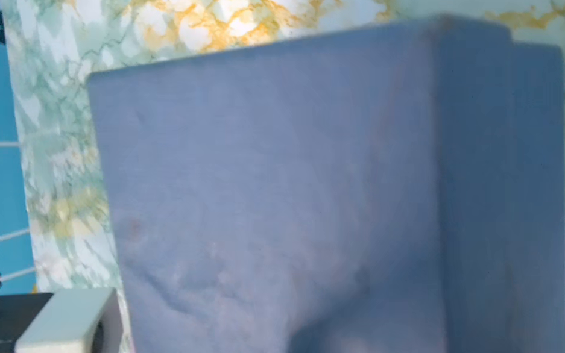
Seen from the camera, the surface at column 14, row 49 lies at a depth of 19.9 inches.
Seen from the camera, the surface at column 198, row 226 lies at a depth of 4.7 inches.
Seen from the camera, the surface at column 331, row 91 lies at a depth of 2.9 inches.
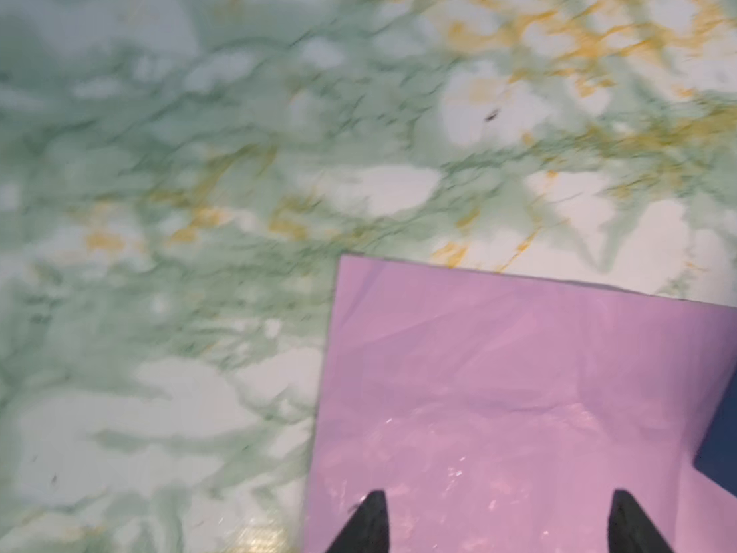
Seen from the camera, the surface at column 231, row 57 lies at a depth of 8.8 inches.
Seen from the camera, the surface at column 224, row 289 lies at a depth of 9.0 inches.
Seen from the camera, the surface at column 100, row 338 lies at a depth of 9.1 inches.
